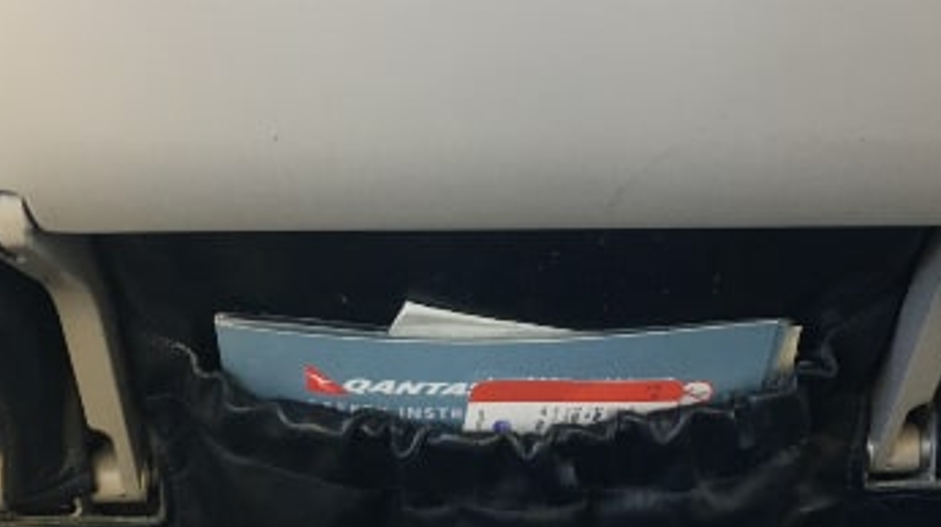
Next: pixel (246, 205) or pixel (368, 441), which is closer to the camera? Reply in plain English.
Pixel (246, 205) is nearer.
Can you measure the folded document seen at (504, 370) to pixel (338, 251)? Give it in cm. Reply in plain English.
approx 8.2 cm
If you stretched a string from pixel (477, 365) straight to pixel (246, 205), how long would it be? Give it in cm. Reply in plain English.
Straight line: 14.1 cm.
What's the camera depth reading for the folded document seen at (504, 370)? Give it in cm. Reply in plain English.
The folded document seen at (504, 370) sits about 88.4 cm away.
